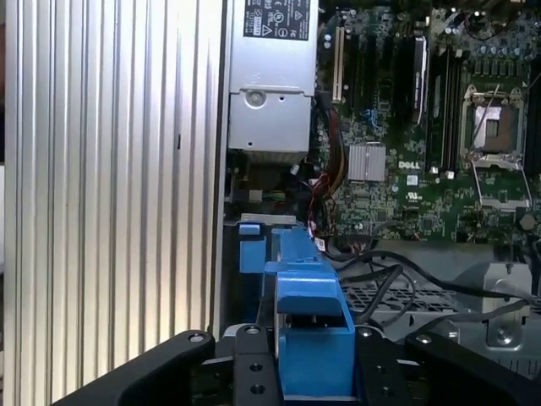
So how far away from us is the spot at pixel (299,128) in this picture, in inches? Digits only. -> 10.2
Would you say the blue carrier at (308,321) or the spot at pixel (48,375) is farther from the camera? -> spot at pixel (48,375)
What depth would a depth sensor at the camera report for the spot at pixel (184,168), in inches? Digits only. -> 16.6
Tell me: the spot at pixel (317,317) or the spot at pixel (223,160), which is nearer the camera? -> spot at pixel (317,317)
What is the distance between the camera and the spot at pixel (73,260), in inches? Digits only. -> 16.4
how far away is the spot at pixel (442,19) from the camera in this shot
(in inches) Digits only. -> 15.5
